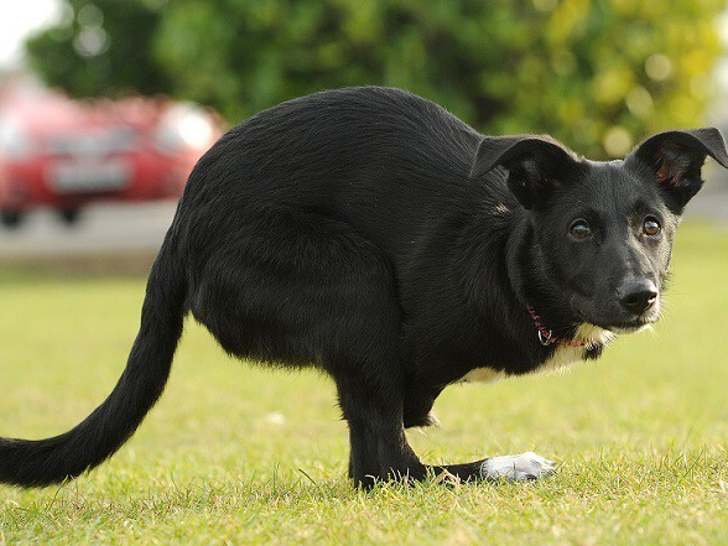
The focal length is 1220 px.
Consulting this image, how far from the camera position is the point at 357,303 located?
3790 mm

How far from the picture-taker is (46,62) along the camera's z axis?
13.8m

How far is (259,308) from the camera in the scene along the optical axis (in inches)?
152

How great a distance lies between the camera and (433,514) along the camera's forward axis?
130 inches

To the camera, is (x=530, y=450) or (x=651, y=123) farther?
(x=651, y=123)

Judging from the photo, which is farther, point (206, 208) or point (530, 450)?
point (530, 450)

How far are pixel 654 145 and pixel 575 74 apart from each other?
887cm

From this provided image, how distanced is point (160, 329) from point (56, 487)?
0.98m

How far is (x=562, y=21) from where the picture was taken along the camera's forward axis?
12.2 m

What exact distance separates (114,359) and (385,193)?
4.86 metres

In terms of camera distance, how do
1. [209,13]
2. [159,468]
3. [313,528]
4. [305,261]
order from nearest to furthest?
[313,528] → [305,261] → [159,468] → [209,13]

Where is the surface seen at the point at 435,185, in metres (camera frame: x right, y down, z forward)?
(0.23, -0.29, 3.99)

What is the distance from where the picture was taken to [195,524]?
333 centimetres

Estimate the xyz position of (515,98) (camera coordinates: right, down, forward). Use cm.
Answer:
(155, -178, 1248)

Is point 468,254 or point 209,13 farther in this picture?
point 209,13

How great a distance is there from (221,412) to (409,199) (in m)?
2.84

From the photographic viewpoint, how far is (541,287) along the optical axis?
3.81 metres

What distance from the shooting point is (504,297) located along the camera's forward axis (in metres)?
3.84

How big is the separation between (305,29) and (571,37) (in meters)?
2.70

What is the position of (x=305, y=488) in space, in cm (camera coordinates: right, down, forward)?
(-19, 69, 391)

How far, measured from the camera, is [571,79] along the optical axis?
40.8ft

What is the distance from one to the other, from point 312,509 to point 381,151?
1244 mm

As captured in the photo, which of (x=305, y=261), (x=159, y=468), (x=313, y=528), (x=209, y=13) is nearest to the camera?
(x=313, y=528)
